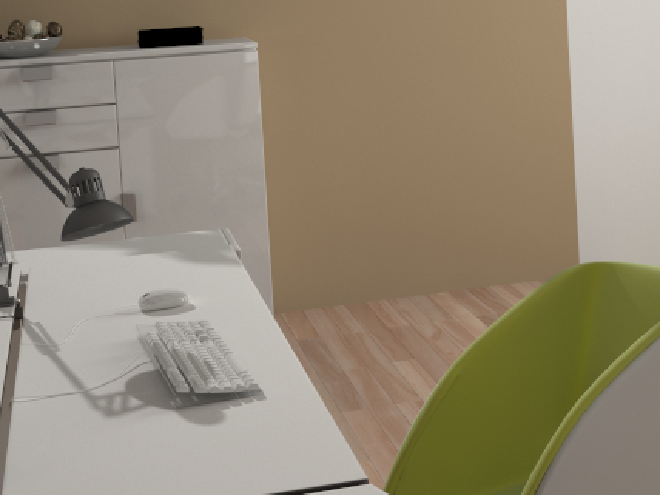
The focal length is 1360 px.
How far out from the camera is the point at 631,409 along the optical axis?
2186 millimetres

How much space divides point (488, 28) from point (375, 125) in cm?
60

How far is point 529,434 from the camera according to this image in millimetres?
2520

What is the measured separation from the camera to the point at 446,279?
560 centimetres

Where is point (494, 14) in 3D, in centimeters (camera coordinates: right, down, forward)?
(66, -93, 541)

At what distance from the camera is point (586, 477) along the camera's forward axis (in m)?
2.16

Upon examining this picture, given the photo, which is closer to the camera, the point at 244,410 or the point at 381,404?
the point at 244,410

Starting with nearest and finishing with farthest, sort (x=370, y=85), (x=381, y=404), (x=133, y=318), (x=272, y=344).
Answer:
1. (x=272, y=344)
2. (x=133, y=318)
3. (x=381, y=404)
4. (x=370, y=85)

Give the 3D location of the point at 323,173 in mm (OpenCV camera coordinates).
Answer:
(-27, -292, 5410)

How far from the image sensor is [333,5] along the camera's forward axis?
5279 millimetres

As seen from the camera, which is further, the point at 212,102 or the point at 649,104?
the point at 649,104

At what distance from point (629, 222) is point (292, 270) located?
1.44 metres

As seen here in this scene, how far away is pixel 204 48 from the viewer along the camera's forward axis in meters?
4.85

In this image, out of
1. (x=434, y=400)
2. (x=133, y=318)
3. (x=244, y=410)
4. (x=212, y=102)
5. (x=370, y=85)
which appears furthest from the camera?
(x=370, y=85)

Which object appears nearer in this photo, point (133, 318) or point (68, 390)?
point (68, 390)

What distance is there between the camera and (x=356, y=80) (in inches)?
211

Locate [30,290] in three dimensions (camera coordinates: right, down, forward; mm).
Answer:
(-661, 87, 3153)

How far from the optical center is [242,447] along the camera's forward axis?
2.08 m

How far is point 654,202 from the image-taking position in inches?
225

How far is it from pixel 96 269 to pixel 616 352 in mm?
1355

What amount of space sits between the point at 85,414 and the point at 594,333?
91 centimetres

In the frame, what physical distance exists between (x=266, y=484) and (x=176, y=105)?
3081 millimetres

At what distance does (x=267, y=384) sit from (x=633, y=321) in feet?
2.16
